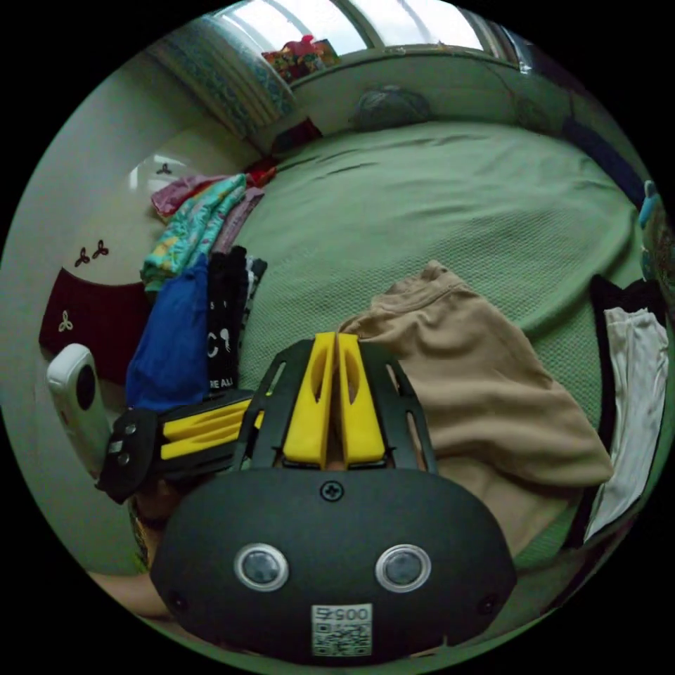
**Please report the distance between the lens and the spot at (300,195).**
55cm.

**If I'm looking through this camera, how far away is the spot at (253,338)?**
37cm.

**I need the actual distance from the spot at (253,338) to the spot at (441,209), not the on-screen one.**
45cm.

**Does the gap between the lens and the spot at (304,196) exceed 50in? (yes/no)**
No.

